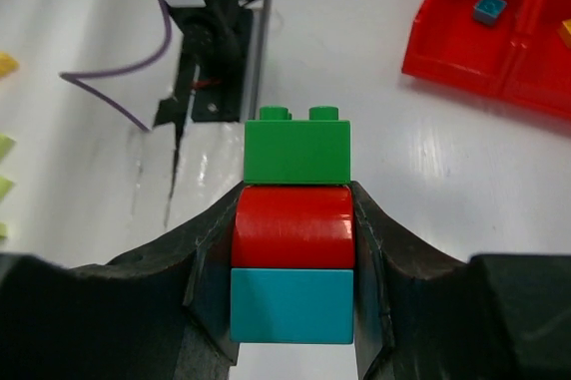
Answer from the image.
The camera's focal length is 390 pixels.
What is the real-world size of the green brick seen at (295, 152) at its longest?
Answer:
3.1 centimetres
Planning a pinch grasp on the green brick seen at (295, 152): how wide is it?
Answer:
1.9 centimetres
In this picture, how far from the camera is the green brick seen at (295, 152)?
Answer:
11.5 centimetres
